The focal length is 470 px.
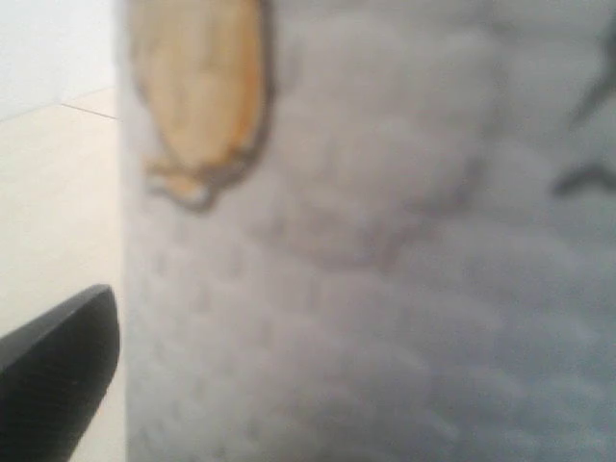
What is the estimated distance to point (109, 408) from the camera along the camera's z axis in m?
0.270

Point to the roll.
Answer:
[366,250]

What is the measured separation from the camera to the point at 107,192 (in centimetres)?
47.8

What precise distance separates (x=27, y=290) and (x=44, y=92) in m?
0.400

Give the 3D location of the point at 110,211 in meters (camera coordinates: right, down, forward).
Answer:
(-0.184, 0.001, 0.447)

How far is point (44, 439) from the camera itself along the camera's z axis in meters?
0.090

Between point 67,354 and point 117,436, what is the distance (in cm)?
19.1

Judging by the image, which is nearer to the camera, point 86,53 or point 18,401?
point 18,401

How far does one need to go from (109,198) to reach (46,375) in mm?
404

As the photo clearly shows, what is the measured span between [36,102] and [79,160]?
0.570 feet

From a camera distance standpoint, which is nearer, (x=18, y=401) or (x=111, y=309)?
(x=18, y=401)

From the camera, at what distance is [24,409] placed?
83 millimetres

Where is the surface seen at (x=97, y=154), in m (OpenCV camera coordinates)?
(-0.239, -0.063, 0.547)

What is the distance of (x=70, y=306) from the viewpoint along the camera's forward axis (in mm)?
100

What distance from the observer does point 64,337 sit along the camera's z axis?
96 mm

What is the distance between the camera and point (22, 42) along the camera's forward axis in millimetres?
578

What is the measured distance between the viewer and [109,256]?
0.390 m

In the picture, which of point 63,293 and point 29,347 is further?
point 63,293
